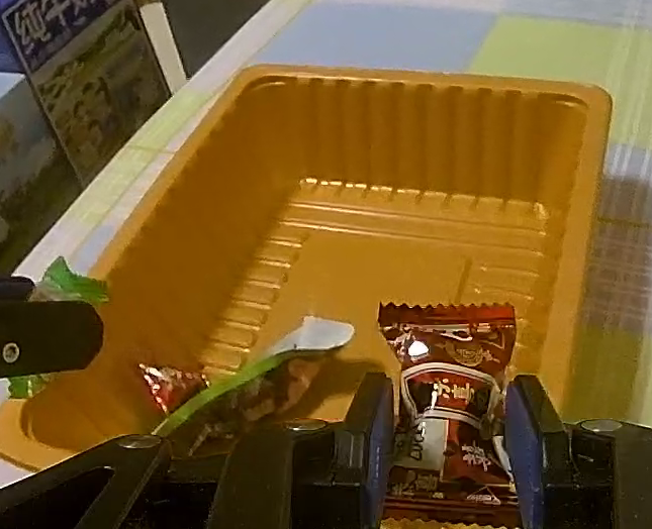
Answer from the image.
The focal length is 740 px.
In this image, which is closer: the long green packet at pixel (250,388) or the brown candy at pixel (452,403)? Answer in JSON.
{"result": "brown candy"}
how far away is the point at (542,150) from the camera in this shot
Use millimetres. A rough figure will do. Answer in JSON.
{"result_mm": 386}
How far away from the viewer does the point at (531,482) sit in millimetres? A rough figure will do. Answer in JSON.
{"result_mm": 99}
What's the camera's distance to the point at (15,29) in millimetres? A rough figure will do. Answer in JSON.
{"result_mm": 813}
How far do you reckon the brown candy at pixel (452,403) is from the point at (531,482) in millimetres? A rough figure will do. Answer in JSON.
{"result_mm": 43}
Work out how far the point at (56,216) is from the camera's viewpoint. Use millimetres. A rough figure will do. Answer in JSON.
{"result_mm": 925}
